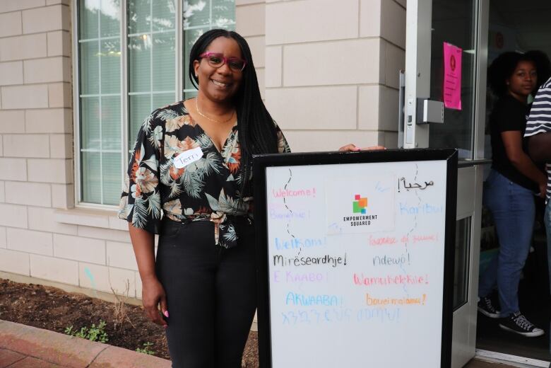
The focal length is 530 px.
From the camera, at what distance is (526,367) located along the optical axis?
10.5ft

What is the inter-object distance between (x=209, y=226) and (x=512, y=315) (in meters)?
2.81

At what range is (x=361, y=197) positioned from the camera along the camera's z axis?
1858 millimetres

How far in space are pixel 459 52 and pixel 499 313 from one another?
2.10m

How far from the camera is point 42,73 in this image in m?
4.84

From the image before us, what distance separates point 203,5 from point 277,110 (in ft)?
4.84

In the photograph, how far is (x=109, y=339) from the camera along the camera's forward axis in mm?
3820

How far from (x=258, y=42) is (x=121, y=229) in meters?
1.94

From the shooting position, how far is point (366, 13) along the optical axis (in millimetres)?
2924

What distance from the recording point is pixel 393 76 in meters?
3.06

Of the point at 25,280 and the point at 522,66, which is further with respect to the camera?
the point at 25,280

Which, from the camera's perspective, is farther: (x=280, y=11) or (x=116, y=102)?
(x=116, y=102)

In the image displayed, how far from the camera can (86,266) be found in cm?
477

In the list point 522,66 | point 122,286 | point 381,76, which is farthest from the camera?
point 122,286

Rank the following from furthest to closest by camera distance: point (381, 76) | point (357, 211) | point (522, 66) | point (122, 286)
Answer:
1. point (122, 286)
2. point (522, 66)
3. point (381, 76)
4. point (357, 211)

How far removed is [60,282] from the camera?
4938mm

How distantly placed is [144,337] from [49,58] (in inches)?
105

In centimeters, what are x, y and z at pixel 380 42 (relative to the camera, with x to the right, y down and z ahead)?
(57, -77, 290)

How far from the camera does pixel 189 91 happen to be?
4.31 meters

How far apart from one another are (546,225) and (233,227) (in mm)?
1657

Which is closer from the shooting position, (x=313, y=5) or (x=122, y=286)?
(x=313, y=5)

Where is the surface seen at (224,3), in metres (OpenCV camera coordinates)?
(-0.40, -1.39, 4.11)

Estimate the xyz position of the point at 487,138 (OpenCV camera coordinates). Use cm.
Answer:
(162, -35, 409)
